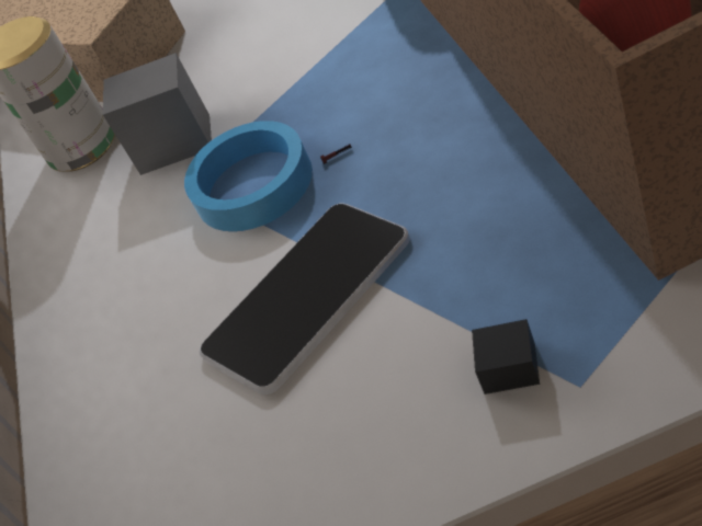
larger camera distance the phone at (303, 297) or the block at (505, 356)	the phone
the can at (51, 95) depth (from camera)	36.5 inches
distance camera to the surface at (598, 195)	29.1 inches
estimated depth of the surface at (661, 96)	23.9 inches
the surface at (261, 148) depth estimate	35.9 inches
farther from viewpoint the surface at (501, 105) vs the surface at (514, 419)	the surface at (501, 105)
sensor-to-surface at (286, 381) distance	29.3 inches
